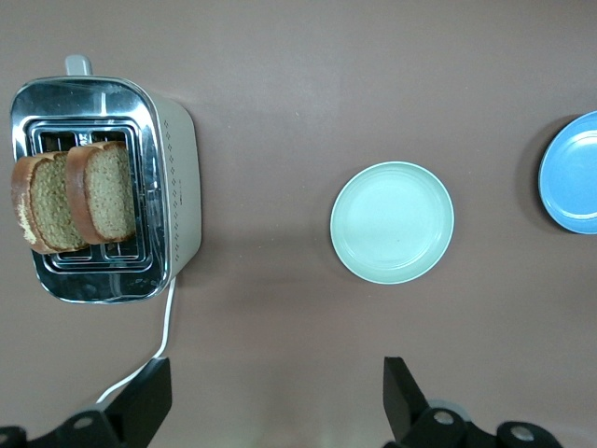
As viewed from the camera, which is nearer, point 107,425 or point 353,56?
point 107,425

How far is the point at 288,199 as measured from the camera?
57.9 centimetres

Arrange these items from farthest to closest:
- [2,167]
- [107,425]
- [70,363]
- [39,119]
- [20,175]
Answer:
[70,363] > [2,167] > [39,119] > [20,175] > [107,425]

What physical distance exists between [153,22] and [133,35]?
3.4 cm

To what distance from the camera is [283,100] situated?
0.546 meters

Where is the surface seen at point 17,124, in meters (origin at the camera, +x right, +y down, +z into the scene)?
(-0.290, -0.106, 0.366)

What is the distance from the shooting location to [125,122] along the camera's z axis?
14.70 inches

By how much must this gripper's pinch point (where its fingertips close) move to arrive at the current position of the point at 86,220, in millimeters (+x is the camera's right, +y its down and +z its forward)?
(-199, -70, 184)

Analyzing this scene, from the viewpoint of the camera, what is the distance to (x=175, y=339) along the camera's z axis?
0.622m

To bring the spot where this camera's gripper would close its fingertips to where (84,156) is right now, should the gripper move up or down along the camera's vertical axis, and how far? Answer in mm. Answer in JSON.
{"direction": "up", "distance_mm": 131}

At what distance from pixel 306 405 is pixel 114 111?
0.571 meters

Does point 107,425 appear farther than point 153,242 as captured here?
No

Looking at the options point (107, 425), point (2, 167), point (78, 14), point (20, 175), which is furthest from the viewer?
point (2, 167)

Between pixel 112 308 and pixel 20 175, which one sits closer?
pixel 20 175

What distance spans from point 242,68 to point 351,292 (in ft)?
1.298

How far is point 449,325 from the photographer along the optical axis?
638 mm

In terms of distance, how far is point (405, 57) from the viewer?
540mm

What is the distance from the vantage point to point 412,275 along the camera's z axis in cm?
59.8

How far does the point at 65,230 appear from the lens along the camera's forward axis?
38.4cm

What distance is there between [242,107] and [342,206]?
21.5cm

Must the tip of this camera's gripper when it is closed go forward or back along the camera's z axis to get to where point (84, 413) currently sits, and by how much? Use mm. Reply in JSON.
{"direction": "back", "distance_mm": 59}

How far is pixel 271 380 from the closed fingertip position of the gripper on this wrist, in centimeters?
52.9

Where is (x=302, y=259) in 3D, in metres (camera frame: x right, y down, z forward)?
(0.002, 0.051, 0.601)

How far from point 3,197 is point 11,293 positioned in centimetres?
16.0

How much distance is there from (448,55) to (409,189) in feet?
0.685

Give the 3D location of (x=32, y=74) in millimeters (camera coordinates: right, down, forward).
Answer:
(-392, -224, 522)

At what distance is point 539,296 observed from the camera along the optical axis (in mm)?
634
